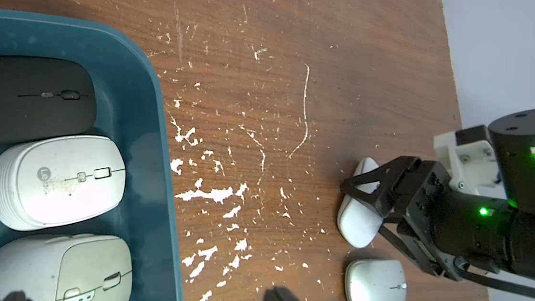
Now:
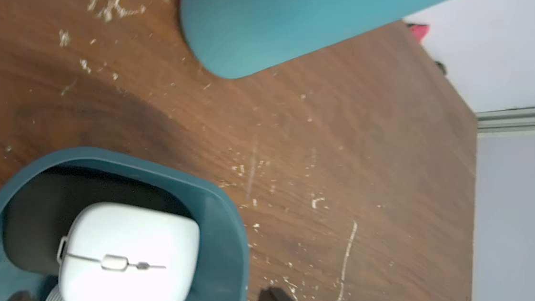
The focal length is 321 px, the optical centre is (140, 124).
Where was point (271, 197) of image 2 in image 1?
[207, 57]
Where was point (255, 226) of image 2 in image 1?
[196, 85]
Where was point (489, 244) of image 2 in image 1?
[468, 60]
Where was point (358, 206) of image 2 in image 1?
[307, 50]
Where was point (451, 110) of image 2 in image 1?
out of view
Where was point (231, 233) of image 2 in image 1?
[139, 68]
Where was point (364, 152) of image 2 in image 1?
[302, 0]
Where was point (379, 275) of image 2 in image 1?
[346, 109]
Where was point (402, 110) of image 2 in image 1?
out of view
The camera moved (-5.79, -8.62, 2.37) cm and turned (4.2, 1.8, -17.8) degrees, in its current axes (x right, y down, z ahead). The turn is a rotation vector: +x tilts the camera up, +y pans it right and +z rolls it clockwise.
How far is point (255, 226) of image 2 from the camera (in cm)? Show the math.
Same point in image 1: (196, 85)
Lens distortion: small, but non-square pixels can throw off triangulation
Depth by eye ≈ 30.5 cm
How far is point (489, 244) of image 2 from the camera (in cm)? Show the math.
Same point in image 1: (468, 60)
Lens distortion: small, but non-square pixels can throw off triangulation
Depth by eye ≈ 59.6 cm
